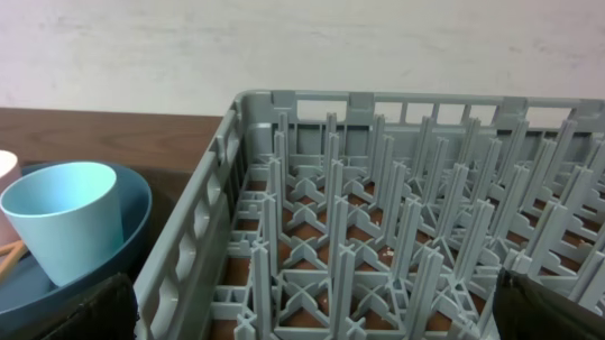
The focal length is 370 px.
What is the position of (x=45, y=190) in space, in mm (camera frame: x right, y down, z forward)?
(-207, 16, 293)

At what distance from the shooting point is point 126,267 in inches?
11.34

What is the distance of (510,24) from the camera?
517 mm

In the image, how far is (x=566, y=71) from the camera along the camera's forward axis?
0.541 metres

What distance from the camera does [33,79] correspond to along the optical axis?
0.617m

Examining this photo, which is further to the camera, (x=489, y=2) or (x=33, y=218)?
(x=489, y=2)

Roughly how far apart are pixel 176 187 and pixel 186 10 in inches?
11.24

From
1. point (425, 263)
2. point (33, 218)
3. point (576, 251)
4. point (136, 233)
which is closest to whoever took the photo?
point (425, 263)

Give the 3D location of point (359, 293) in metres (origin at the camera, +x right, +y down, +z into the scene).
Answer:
(0.044, 0.095, 0.280)

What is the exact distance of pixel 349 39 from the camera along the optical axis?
0.547 meters

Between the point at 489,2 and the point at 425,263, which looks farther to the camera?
the point at 489,2

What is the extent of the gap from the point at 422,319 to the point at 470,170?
0.238 metres

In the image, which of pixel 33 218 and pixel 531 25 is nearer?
pixel 33 218

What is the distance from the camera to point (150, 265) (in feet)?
0.637

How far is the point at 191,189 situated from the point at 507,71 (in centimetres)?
51.4

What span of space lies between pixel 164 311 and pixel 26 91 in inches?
24.50

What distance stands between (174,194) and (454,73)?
1.448 ft

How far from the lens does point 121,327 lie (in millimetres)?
91

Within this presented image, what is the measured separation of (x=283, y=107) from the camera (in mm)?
441

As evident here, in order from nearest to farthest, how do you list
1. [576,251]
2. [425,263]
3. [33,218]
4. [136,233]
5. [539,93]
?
[425,263] < [33,218] < [136,233] < [576,251] < [539,93]

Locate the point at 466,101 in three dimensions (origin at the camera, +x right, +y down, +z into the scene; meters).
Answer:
(0.194, -0.081, 0.427)

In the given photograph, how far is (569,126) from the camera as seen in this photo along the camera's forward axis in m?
0.385

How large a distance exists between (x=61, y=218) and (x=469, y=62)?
55.1cm
